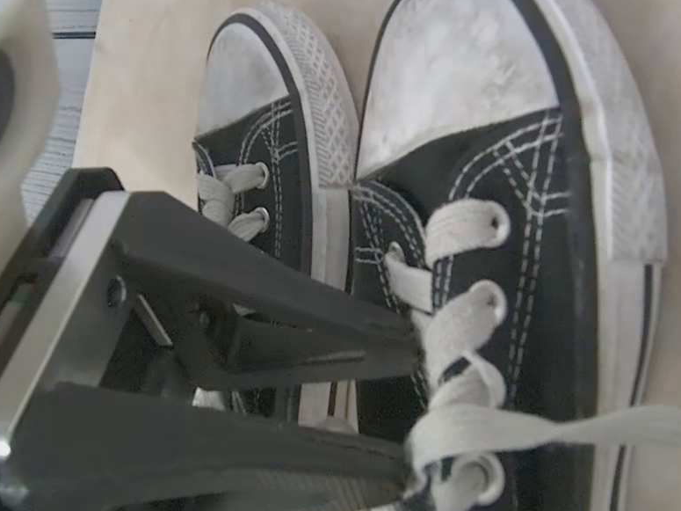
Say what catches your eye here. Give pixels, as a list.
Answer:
- lace (518, 433)

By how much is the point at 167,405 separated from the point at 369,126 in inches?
3.56

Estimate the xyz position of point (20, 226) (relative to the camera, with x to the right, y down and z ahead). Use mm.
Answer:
(-72, -6, 131)

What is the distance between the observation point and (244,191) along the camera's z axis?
23.4 centimetres

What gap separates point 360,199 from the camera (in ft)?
0.556

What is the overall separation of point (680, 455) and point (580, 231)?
0.056 m

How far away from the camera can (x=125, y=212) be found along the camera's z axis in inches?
5.29

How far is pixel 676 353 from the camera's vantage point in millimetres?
133

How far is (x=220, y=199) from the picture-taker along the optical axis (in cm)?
23.8

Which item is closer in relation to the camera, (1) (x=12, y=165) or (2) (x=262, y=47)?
(1) (x=12, y=165)

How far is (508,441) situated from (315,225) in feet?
0.366

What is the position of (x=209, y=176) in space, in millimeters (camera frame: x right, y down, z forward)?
(-54, -31, 241)

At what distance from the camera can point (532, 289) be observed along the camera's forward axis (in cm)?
11.6

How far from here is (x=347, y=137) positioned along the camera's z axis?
21.5 centimetres

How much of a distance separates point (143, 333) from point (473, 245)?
3.35 inches

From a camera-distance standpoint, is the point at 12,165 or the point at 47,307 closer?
the point at 12,165

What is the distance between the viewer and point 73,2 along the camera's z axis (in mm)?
589

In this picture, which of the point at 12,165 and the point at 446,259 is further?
the point at 446,259
